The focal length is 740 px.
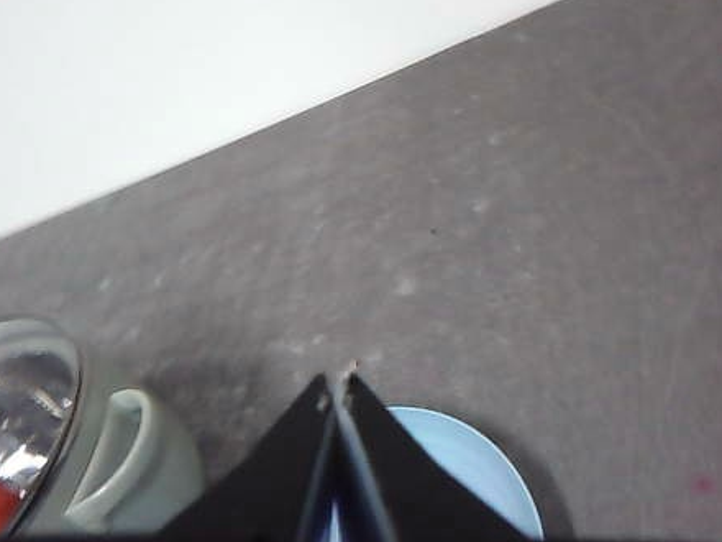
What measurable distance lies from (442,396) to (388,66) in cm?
45.5

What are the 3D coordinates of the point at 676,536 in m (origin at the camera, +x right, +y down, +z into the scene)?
(0.140, 0.118, 0.340)

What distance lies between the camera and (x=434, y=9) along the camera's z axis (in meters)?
0.750

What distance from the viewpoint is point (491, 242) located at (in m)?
0.530

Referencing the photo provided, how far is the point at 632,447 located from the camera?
0.377 metres

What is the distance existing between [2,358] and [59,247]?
42.2 centimetres

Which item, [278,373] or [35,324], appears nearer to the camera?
[35,324]

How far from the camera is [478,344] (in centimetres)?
47.0

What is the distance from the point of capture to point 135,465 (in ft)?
1.168

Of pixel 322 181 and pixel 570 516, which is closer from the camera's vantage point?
pixel 570 516

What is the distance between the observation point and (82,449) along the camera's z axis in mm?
370

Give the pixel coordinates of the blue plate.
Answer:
(471, 475)

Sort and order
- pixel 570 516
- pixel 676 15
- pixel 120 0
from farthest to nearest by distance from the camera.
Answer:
pixel 120 0, pixel 676 15, pixel 570 516

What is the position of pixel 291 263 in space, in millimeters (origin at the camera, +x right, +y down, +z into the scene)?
(-60, -6, 629)

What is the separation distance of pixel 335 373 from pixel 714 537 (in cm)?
25.1

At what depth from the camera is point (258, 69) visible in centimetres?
80.9

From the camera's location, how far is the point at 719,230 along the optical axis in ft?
1.456

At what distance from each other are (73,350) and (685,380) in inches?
12.96
